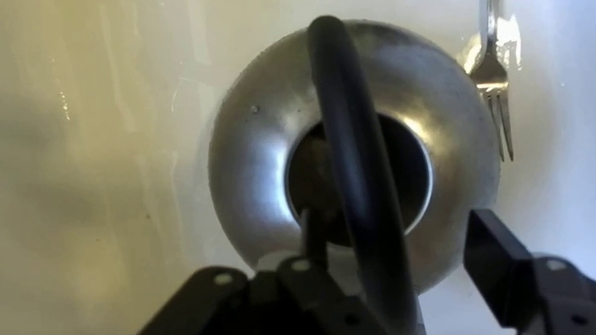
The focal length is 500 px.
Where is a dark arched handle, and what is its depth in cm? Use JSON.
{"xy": [351, 124], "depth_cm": 16.3}
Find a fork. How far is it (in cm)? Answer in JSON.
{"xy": [487, 73], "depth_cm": 36.1}
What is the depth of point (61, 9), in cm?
37.1
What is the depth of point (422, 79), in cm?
27.4
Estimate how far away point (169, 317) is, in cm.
10.3
